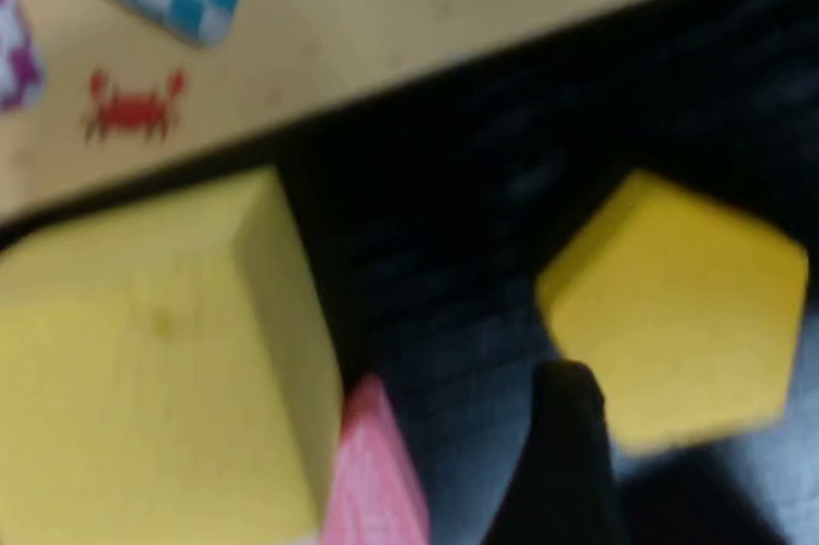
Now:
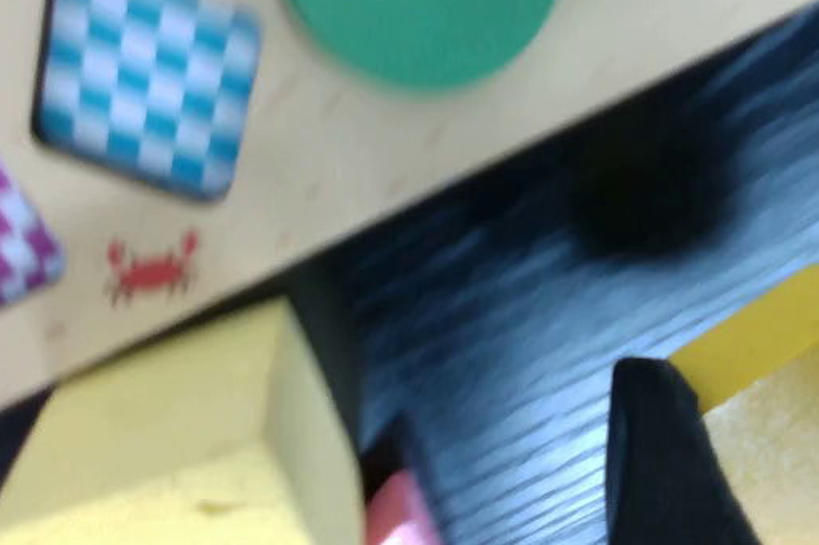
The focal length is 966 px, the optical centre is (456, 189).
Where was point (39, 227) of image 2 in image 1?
[26, 46]
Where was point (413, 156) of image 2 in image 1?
[417, 28]
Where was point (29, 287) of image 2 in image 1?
[4, 109]
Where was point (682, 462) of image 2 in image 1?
on the gripper
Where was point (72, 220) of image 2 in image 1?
[61, 44]
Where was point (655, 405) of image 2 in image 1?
on the gripper
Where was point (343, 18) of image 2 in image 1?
out of view
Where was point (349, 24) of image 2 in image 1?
out of view
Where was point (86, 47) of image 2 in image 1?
out of view
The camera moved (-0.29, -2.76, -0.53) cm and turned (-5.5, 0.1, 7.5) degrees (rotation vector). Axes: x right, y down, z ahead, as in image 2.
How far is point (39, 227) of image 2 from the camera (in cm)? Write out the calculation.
Match in image 1: (26, 46)
Lens distortion: small
Corrected for the turn = (26, 46) rotated by (5.5, -0.1, -7.5) degrees = (-4, 9)
Parallax in y = 9 - 227 = -218 px
Pixels from centre = 9 - 189 = -180 px
Depth = (focal length × move down - pixels from centre × move ahead) / parallax = (966 × (-2.76) - (-180) × (-0.53)) / (-218) = (-2666.16 - 95.4) / (-218) = -2761.56 / (-218) = 12.7 cm
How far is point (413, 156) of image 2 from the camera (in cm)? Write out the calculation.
Match in image 1: (417, 28)
Lens distortion: small
Corrected for the turn = (417, 28) rotated by (5.5, -0.1, -7.5) degrees = (387, -62)
Parallax in y = -62 - 156 = -218 px
Pixels from centre = -62 - 189 = -251 px
Depth = (focal length × move down - pixels from centre × move ahead) / parallax = (966 × (-2.76) - (-251) × (-0.53)) / (-218) = (-2666.16 - 133.03) / (-218) = -2799.19 / (-218) = 12.8 cm
